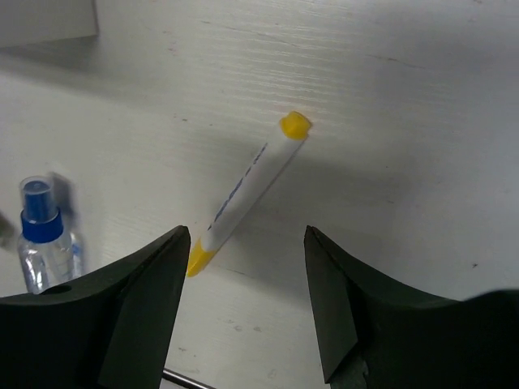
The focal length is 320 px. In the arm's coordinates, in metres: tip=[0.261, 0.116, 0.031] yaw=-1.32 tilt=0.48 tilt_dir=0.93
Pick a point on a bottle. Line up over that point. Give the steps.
Bottle: at (45, 243)
Going straight down, the gripper lands at: (260, 212)
Gap right in the picture ~ -0.141 m
Gap up in the picture ~ -0.039 m
Picture right, in the arm's axes = (cos(yaw), sin(yaw)) = (cos(-1.32), sin(-1.32)) = (0.248, -0.969)
Picture up, in the arm's axes = (-sin(yaw), cos(yaw)) = (0.969, 0.248)
Move = gap right * picture right + gap up * picture up = -0.141 * (0.248, -0.969) + (-0.039) * (0.969, 0.248) = (-0.073, 0.127) m
Target = tip + move = (0.261, 0.116) + (-0.073, 0.127) = (0.188, 0.243) m
Distance to move = sqrt((-0.073)**2 + 0.127**2) = 0.146 m
Lined up to begin with (within 0.02 m)? 0.146 >= 0.02, so no
